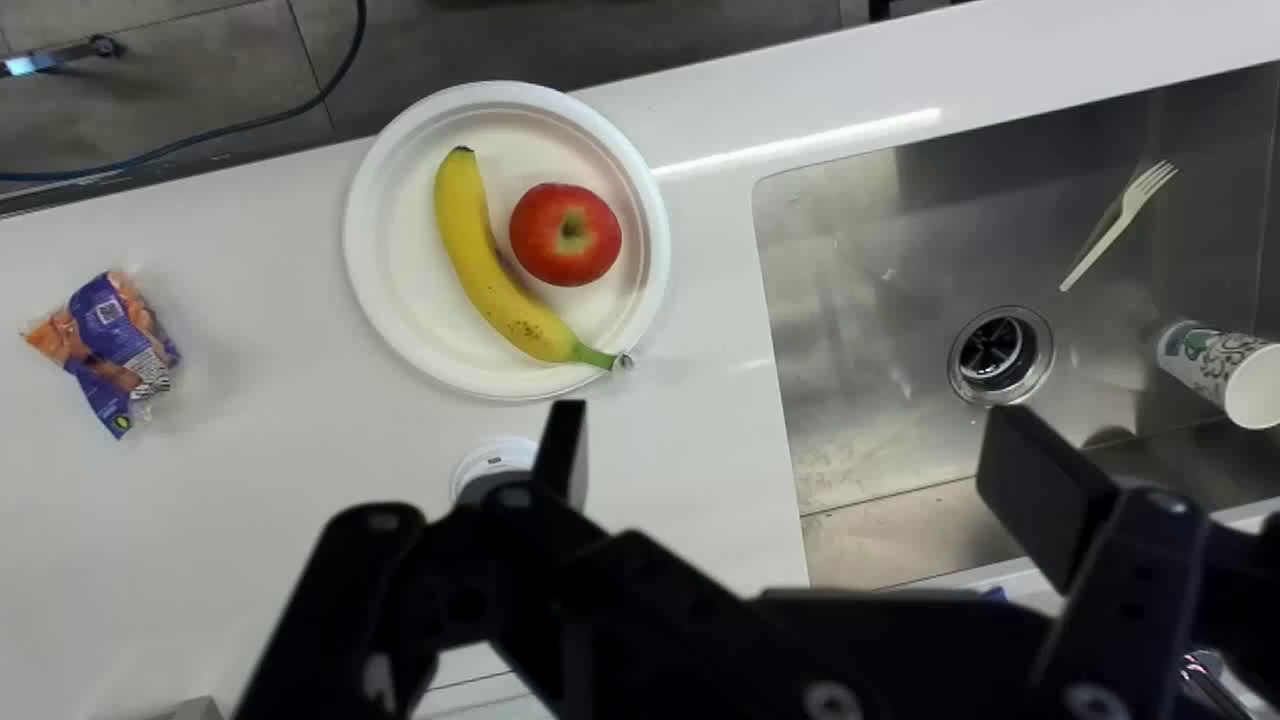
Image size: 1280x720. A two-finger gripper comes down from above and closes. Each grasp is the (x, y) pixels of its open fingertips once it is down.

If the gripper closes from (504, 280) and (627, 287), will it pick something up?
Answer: No

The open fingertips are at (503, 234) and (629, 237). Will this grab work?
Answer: Yes

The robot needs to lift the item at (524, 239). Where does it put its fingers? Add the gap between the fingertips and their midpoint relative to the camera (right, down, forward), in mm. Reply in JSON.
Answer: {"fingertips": [[500, 225], [631, 238]], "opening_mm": 90, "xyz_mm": [-54, -90, 503]}

